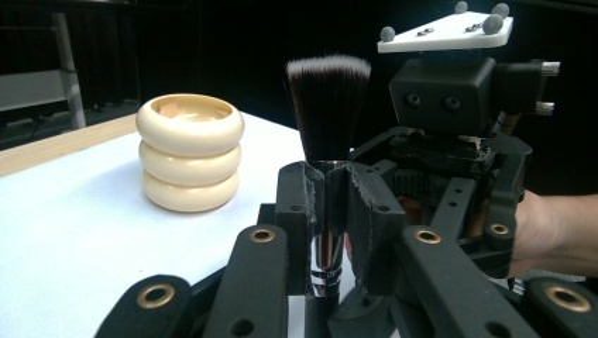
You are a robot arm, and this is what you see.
To grasp the cream holder at column 205, row 186, the gripper must open about 9.4 cm.
